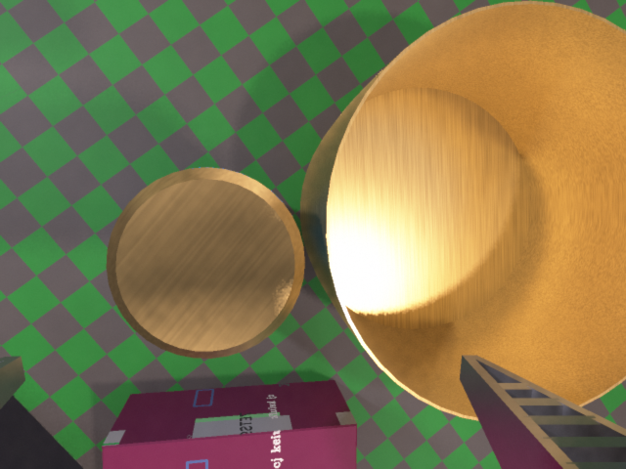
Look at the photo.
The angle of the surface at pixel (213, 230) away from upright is 90°.
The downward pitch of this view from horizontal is 79°.
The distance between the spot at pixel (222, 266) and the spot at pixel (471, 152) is 20.2 centimetres.
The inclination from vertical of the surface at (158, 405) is 0°.
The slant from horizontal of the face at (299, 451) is 0°.
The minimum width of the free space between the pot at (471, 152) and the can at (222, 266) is 1.0 centimetres.
